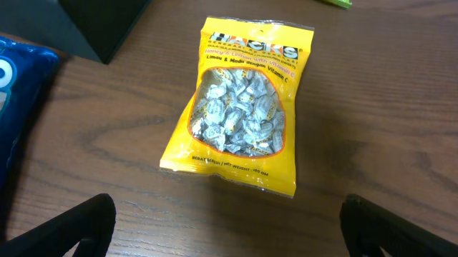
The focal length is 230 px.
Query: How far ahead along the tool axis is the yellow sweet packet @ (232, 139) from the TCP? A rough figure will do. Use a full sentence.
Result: Measured along the approach axis, the fingertips are short of the yellow sweet packet by 9 centimeters.
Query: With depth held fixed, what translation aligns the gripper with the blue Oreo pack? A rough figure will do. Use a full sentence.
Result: For a straight-on approach to the blue Oreo pack, shift the end effector 18 centimeters left and 4 centimeters up.
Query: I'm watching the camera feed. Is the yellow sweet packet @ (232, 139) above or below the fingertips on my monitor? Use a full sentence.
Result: In the frame, the yellow sweet packet @ (232, 139) is above the fingertips.
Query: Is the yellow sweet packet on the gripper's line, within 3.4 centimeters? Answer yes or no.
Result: Yes.
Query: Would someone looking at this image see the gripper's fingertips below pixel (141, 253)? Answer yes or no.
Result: No.
